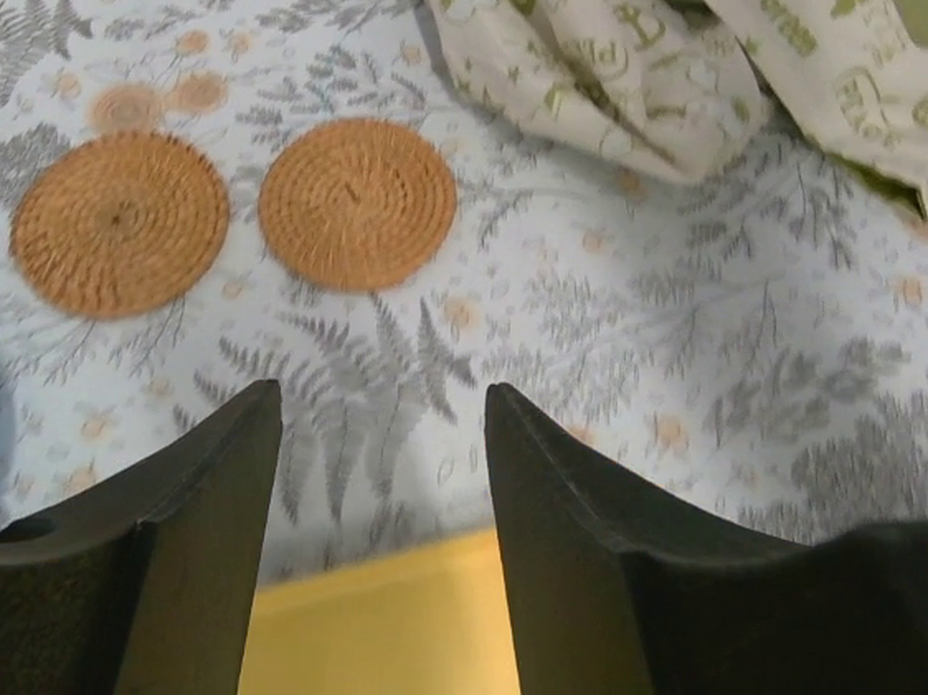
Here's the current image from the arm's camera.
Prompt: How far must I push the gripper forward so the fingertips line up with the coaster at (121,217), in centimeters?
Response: 18.0 cm.

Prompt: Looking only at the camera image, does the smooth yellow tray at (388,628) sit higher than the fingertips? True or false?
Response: False.

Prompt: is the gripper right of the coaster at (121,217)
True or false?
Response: True.

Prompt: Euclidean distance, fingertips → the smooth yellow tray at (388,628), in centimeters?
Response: 16.0 cm.

